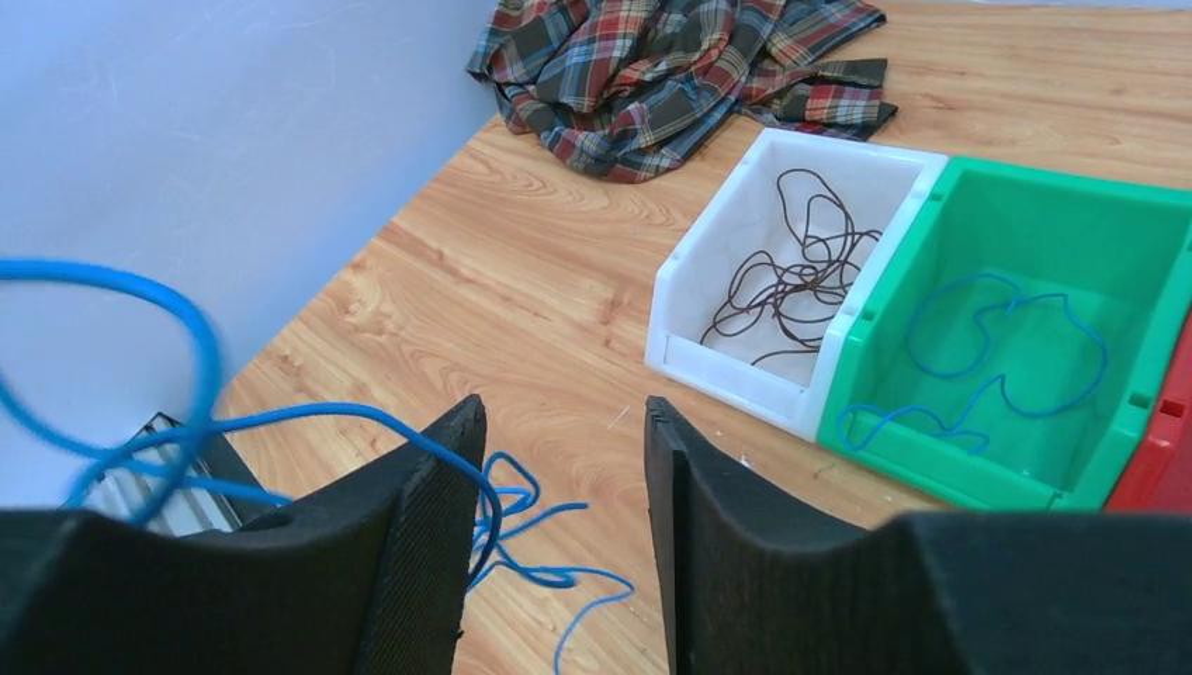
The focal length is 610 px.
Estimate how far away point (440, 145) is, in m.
0.730
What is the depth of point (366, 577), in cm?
7.1
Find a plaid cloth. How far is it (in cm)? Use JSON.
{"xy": [623, 76], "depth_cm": 58.9}
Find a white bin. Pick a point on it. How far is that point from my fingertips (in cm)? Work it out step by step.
Where the fingertips would meet: pixel (566, 413), depth ≈ 14.9 cm
White bin: pixel (879, 176), depth ≈ 37.6 cm
Ahead = object depth - fingertip depth = 37.6 - 14.9 = 22.7 cm
Right of the fingertips ≈ 18.6 cm
Down from the fingertips ≈ -11.8 cm
Straight-line distance = √(ahead² + right² + down²) = √(22.7² + 18.6² + (-11.8)²) = 31.6 cm
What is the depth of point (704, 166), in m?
0.538
